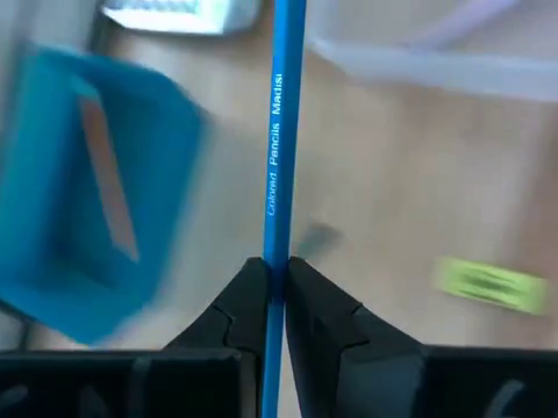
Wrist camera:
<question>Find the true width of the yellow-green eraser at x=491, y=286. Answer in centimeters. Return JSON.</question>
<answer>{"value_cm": 2.2}</answer>
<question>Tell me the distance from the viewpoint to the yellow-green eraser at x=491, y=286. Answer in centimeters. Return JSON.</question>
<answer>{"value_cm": 21.8}</answer>
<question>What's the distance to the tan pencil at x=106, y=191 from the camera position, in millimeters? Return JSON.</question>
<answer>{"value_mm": 320}</answer>
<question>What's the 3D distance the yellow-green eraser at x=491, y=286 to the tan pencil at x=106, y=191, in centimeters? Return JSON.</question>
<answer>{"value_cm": 28.7}</answer>
